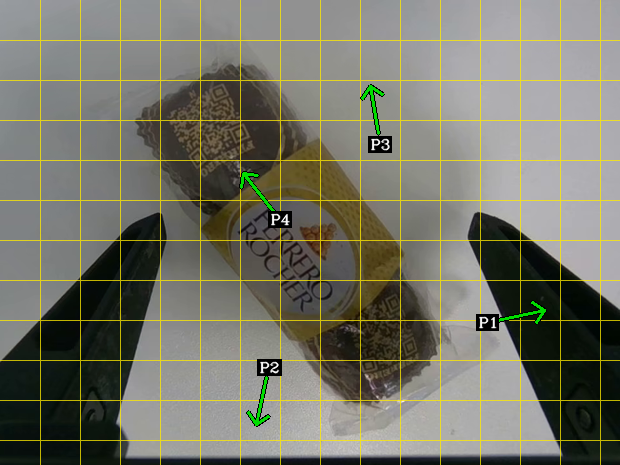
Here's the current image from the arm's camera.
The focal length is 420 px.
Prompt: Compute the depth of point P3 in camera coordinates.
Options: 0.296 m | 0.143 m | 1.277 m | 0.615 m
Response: 0.143 m

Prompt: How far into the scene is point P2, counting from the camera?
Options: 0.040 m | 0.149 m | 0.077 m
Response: 0.149 m

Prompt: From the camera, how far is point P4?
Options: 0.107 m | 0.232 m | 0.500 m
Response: 0.107 m

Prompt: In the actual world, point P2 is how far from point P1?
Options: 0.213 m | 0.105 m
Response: 0.105 m

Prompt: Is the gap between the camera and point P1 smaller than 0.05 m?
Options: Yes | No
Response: No

